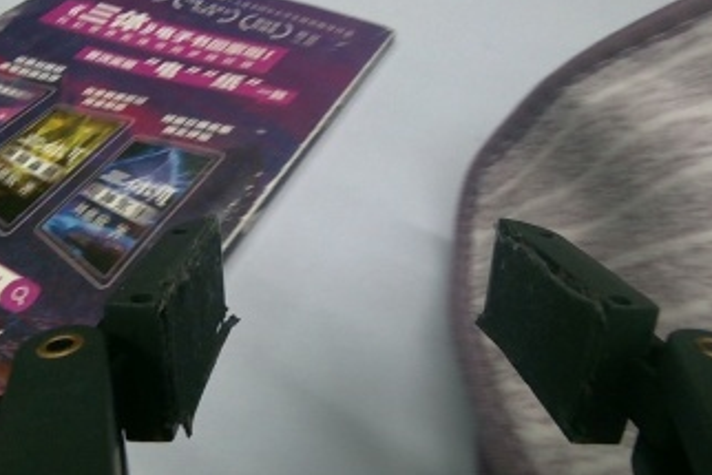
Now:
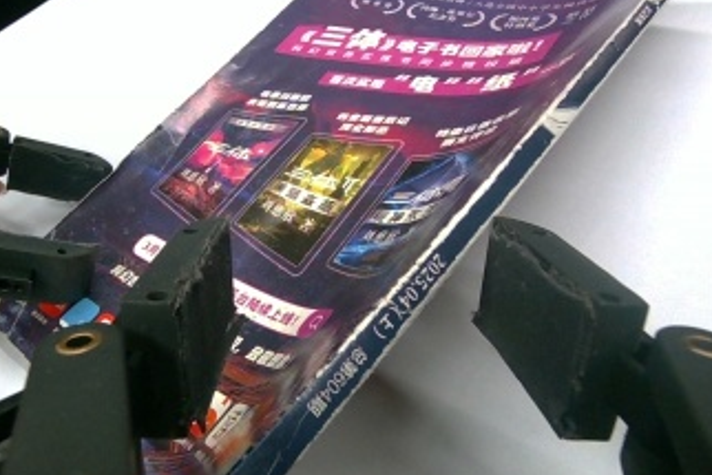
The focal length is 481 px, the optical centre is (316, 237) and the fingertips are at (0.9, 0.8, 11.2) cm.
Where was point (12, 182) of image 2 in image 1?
out of view
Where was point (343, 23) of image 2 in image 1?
[113, 2]
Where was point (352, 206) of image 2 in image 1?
[72, 174]
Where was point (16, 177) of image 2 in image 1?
out of view
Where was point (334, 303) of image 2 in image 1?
[40, 277]
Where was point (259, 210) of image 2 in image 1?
out of view
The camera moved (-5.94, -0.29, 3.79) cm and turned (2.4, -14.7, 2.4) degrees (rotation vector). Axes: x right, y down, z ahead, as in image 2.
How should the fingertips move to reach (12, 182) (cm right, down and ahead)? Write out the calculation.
Same point in image 1: out of view, so can't triangulate
Depth ~ 20.3 cm
Right of the camera ~ -13.0 cm
Down from the camera ~ -2.4 cm
From the fingertips = (right, down, depth) - fingertips = (-13.0, -2.4, 20.3) - (0.9, 0.8, 11.2) = (-13.9, -3.2, 9.1) cm
Between the fingers? no
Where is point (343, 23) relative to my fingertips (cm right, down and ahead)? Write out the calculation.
Same point in image 1: (113, 2)
Lens distortion: small
Corrected for the turn = (113, 2) rotated by (-2.4, 14.7, -2.4) degrees = (241, 47)
Parallax in x = 241 - 343 = -102 px
Pixels from centre = 241 - 316 = -75 px
Depth = (focal length * move right - pixels from centre * move ahead) / parallax = (481 * (-5.94) - (-75) * 3.79) / (-102) = (-2857.14 - (-284.25)) / (-102) = -2572.89 / (-102) = 25.2 cm
Right of the camera ~ 1.5 cm
Down from the camera ~ -11.4 cm
From the fingertips = (right, down, depth) - fingertips = (1.5, -11.4, 25.2) - (0.9, 0.8, 11.2) = (0.6, -12.2, 14.0) cm
Between the fingers? no
